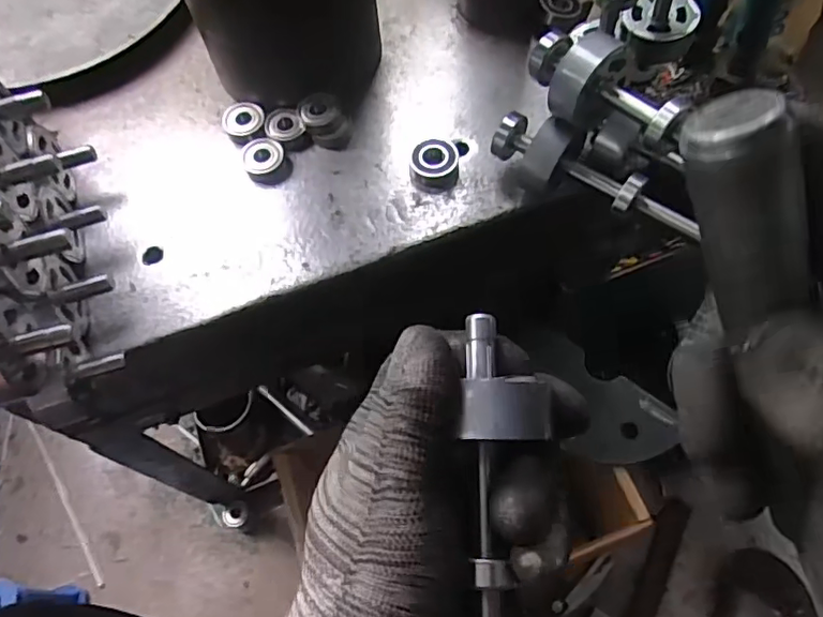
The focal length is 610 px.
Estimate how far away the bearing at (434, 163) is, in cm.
42.6
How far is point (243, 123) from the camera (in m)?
0.451
